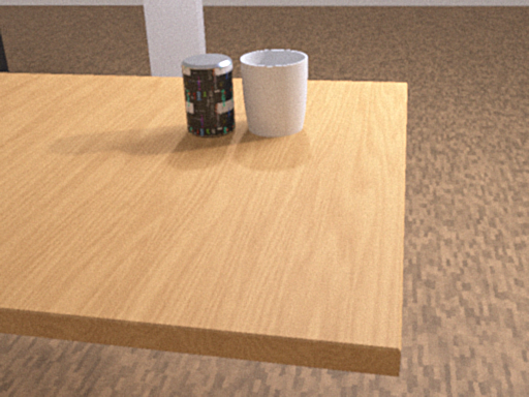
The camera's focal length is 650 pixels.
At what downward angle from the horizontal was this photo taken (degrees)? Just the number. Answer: 26
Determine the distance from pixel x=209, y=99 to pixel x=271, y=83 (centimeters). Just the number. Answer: 9.3
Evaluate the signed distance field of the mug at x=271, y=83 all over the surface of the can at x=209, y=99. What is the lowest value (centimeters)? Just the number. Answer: 1.2
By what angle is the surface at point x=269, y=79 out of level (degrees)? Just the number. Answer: 89
